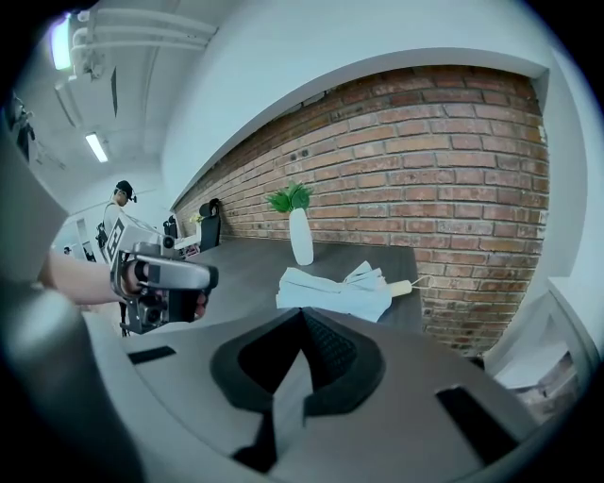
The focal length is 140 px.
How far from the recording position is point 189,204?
6.449 feet

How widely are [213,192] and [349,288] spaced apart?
4.996ft

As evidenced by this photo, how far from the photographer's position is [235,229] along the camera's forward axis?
121.8 centimetres

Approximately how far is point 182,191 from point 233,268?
1841 millimetres

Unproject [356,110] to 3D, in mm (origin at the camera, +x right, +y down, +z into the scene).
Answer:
(210, -495, 424)

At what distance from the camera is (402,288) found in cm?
26.4

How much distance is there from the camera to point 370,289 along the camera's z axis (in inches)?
9.36

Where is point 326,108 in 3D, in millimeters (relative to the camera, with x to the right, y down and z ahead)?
(102, -554, 482)

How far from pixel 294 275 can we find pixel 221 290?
33.5 cm

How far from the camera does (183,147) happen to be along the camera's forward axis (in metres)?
1.216

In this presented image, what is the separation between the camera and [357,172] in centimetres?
51.6

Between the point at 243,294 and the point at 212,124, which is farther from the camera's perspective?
the point at 212,124

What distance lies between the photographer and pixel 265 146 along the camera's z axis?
2.388ft

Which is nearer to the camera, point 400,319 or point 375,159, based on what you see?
point 400,319

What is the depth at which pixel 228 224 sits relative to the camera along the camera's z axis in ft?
4.147

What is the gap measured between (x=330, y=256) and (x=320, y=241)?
7.05 inches

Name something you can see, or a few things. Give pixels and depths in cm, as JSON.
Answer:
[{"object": "umbrella", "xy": [335, 290], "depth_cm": 25.8}]

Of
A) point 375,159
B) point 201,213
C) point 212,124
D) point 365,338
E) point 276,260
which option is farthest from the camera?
point 201,213
